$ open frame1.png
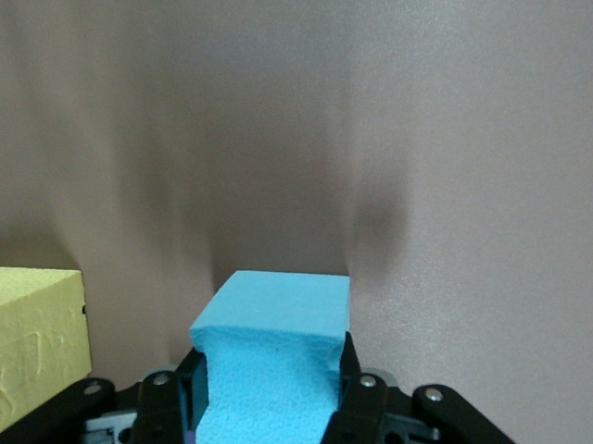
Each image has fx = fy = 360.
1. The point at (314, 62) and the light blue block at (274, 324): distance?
Roughly 0.116 m
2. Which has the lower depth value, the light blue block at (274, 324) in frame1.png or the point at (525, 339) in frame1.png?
The light blue block at (274, 324) in frame1.png
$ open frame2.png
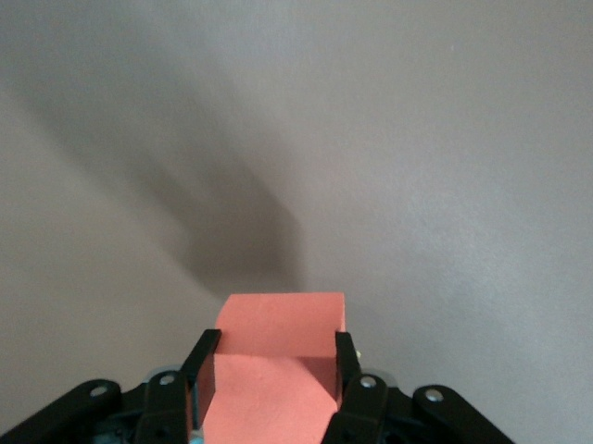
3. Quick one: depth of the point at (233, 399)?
Roughly 0.143 m
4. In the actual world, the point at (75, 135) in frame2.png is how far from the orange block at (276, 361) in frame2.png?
Roughly 0.203 m
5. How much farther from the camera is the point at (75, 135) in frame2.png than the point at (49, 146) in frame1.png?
0.048 m
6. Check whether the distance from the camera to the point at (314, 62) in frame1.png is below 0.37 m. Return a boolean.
True
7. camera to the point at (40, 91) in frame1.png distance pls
Roughly 0.182 m
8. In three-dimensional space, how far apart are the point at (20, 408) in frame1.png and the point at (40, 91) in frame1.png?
Roughly 0.154 m
